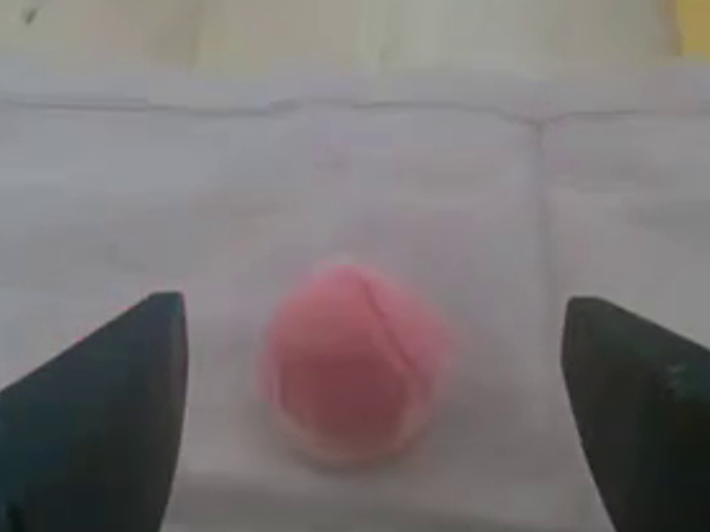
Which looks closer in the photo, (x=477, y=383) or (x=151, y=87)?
(x=477, y=383)

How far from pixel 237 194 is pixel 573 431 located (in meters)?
0.084

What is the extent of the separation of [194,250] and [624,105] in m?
0.101

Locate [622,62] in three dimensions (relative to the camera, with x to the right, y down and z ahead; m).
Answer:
(0.064, -0.049, 0.199)

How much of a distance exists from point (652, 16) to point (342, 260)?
108 millimetres

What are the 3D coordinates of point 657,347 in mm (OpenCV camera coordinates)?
(32, 8, 91)

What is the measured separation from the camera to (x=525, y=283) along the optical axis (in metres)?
0.168

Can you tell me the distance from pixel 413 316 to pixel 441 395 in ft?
0.068

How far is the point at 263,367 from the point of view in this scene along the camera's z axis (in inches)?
5.52

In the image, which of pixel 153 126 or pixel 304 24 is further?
pixel 304 24

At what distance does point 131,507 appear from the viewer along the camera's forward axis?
0.266ft

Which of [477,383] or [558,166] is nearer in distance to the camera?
[477,383]

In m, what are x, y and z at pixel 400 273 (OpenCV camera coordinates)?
(0.009, 0.001, 0.168)

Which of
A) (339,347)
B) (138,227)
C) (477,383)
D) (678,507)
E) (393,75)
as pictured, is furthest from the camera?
(393,75)

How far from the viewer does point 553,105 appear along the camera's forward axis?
0.189 meters

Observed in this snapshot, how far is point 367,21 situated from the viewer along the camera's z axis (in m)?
0.208

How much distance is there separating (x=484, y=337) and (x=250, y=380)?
1.77 inches

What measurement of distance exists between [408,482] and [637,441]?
56 mm

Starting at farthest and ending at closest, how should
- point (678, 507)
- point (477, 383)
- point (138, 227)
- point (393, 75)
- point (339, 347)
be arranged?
point (393, 75), point (138, 227), point (477, 383), point (339, 347), point (678, 507)

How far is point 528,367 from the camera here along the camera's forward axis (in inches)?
6.18

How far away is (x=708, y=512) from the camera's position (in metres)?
0.081

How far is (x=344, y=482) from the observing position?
0.465 ft

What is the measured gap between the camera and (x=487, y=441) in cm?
14.7
